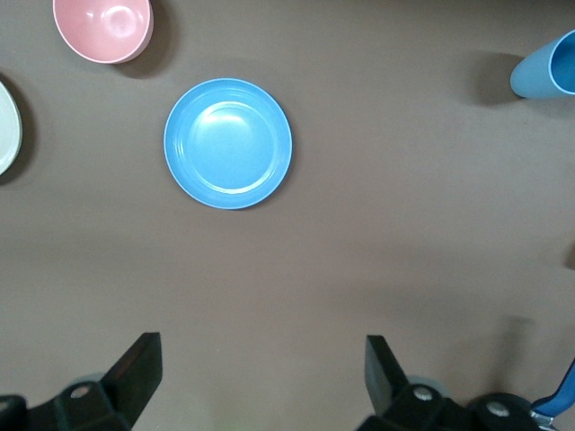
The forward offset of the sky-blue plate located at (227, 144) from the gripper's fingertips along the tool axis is 41 centimetres.
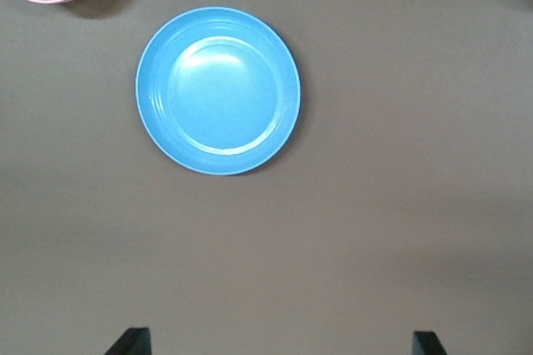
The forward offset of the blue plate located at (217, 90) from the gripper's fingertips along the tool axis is 40 centimetres.
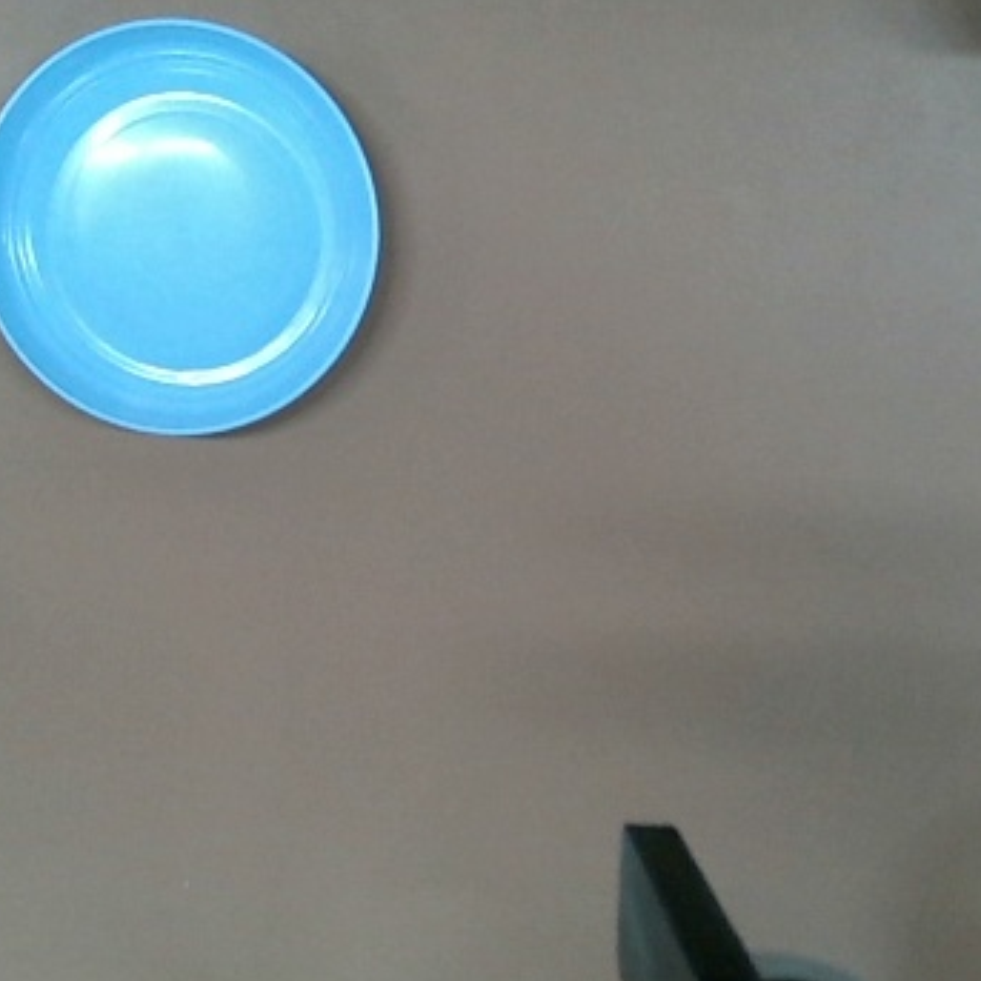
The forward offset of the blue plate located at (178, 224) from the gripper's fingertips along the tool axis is 41 centimetres.
